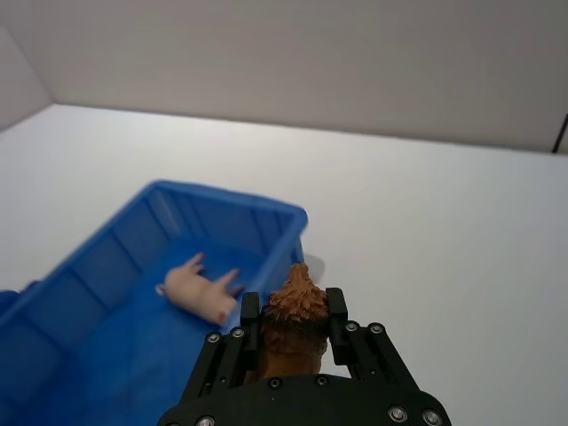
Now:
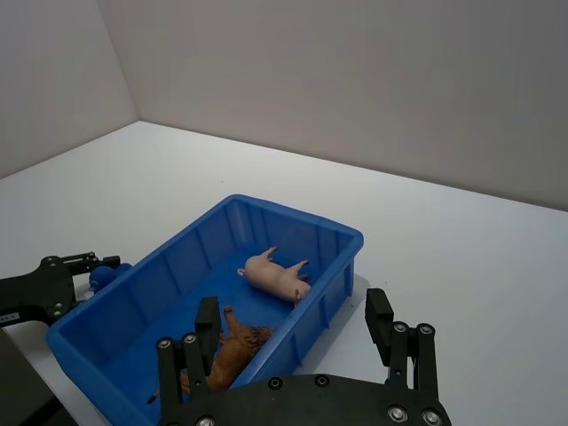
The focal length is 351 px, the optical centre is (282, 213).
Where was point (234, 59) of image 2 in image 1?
[144, 19]
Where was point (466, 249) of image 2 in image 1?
[425, 208]
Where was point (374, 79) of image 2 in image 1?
[304, 24]
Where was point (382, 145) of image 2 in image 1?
[325, 101]
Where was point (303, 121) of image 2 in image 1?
[234, 83]
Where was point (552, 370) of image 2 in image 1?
[527, 334]
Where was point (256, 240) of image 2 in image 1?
[191, 230]
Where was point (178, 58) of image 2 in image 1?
[80, 24]
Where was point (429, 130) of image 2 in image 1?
[373, 77]
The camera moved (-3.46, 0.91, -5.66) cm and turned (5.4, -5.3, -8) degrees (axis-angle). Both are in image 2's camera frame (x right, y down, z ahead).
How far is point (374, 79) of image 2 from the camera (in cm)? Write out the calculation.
In image 1: (304, 24)
Lens distortion: small
Corrected for the turn = (304, 24) rotated by (-5.4, 5.3, 8) degrees = (358, 69)
Shift in x = 358 - 374 = -16 px
Pixels from centre = 358 - 282 = 76 px
Depth = (focal length × move right - pixels from centre × move ahead) / shift = (351 × (-3.46) - 76 × (-5.66)) / (-16) = (-1214.46 - (-430.16)) / (-16) = -784.3 / (-16) = 49.0 cm
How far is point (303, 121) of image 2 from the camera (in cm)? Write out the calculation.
In image 1: (234, 83)
Lens distortion: small
Corrected for the turn = (234, 83) rotated by (-5.4, 5.3, 8) degrees = (283, 117)
Shift in x = 283 - 303 = -20 px
Pixels from centre = 283 - 282 = 1 px
Depth = (focal length × move right - pixels from centre × move ahead) / shift = (351 × (-3.46) - 1 × (-5.66)) / (-20) = (-1214.46 - (-5.66)) / (-20) = -1208.8 / (-20) = 60.4 cm
